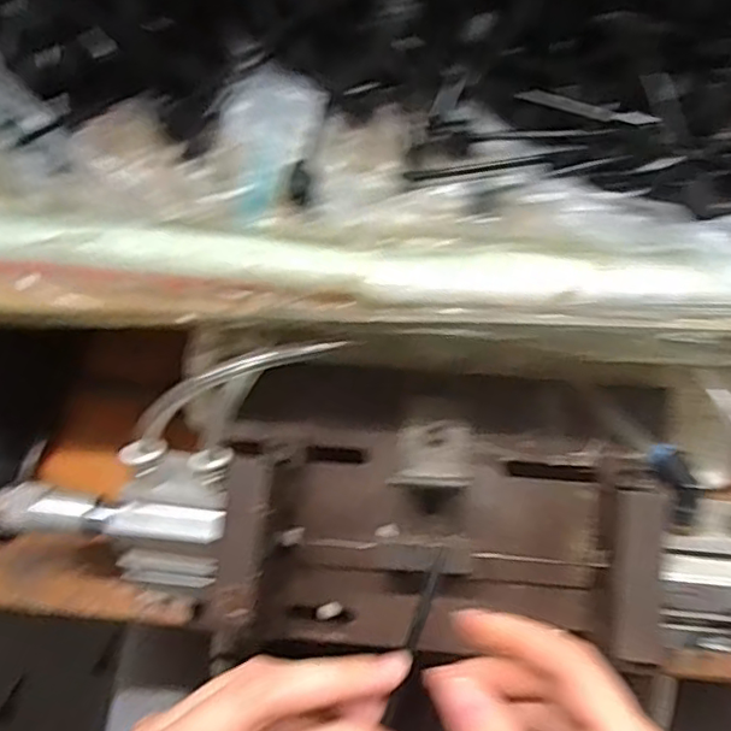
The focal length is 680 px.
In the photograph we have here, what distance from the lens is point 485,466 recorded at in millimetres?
356

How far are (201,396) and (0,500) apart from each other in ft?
0.400

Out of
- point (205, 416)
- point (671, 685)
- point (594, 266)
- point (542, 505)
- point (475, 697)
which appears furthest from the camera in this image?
point (671, 685)

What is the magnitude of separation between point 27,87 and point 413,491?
265 millimetres

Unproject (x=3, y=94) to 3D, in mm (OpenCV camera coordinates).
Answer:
(-159, -119, 332)

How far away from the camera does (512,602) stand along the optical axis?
13.75 inches

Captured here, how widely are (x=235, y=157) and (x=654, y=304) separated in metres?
0.208

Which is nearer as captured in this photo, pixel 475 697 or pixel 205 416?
pixel 475 697

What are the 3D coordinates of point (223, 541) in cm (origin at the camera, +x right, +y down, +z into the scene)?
(-6.1, 7.8, 30.3)

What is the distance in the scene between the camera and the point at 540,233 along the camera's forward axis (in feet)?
0.967

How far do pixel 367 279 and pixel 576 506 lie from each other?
0.531 ft

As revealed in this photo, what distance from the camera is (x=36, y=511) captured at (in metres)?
0.347

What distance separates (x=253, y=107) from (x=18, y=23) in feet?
0.381

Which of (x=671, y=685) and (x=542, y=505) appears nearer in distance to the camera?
(x=542, y=505)

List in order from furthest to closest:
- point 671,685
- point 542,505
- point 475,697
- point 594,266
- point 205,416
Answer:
point 671,685
point 542,505
point 205,416
point 594,266
point 475,697

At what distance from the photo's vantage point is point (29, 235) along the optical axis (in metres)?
0.327

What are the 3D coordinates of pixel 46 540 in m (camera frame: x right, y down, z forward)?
(-0.187, 0.105, 0.421)

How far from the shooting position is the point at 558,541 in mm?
344

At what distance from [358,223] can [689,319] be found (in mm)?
151

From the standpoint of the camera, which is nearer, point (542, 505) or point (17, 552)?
point (542, 505)

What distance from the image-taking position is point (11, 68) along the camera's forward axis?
0.340 meters

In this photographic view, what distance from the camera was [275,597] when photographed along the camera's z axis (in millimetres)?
351

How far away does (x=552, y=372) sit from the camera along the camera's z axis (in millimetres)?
357
